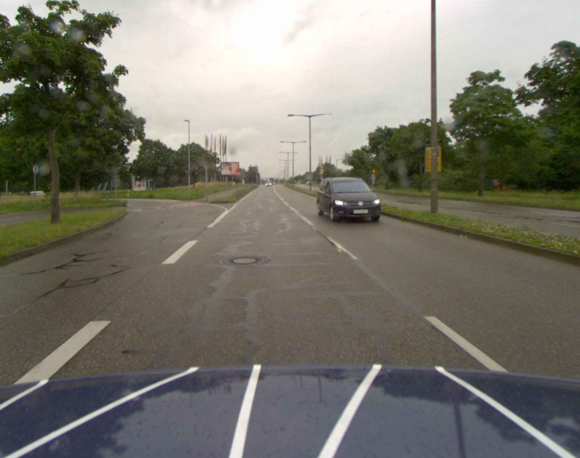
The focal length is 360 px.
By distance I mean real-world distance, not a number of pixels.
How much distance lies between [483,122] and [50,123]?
2904 centimetres

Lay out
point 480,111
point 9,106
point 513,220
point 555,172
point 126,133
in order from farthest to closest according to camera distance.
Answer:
point 555,172 → point 126,133 → point 480,111 → point 513,220 → point 9,106

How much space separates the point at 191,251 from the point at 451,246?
21.2 feet

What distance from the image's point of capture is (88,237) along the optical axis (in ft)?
39.4

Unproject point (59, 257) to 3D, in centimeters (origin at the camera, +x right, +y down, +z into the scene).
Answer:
(-604, 72, 886)

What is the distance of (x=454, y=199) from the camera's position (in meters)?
33.8

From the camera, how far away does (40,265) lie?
7.75 m

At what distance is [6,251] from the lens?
8320 mm

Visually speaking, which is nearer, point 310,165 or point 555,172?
point 310,165

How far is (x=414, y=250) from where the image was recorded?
29.0ft

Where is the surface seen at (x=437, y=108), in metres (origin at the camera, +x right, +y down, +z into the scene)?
(5.03, -4.24, 12.47)

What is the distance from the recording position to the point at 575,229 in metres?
13.2

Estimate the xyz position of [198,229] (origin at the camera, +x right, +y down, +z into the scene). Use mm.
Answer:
(-3625, -34, 13556)

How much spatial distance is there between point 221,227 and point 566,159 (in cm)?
4853

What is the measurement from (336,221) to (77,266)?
9.88 m

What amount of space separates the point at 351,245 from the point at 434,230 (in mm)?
3387

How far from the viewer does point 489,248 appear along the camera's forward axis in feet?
28.9

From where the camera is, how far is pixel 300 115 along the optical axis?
147ft

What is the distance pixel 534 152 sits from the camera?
4170cm

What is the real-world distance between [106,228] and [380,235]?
36.3 ft

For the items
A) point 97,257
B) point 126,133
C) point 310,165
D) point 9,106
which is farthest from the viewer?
point 310,165

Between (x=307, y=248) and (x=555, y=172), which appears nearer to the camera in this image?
(x=307, y=248)

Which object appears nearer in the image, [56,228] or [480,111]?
[56,228]
